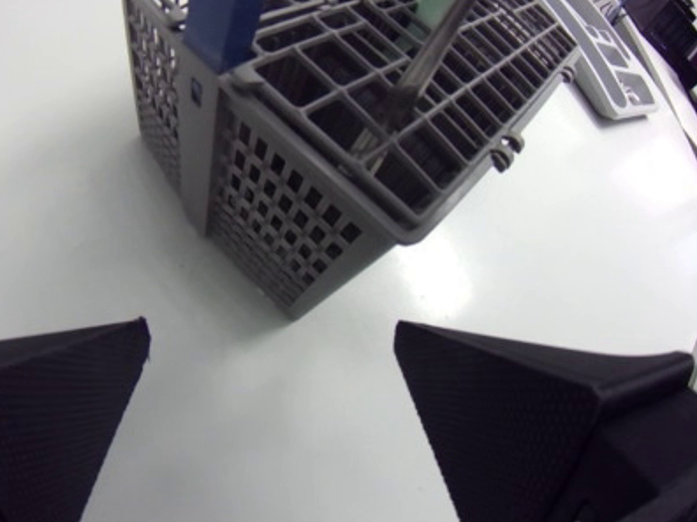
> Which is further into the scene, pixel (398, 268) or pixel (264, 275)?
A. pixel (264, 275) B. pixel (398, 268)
B
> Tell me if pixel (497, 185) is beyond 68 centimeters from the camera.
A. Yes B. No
B
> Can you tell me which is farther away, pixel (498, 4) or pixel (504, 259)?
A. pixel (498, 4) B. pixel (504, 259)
B
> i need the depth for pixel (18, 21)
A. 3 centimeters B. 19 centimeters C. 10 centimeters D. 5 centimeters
B
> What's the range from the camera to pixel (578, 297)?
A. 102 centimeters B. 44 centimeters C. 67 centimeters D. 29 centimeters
D
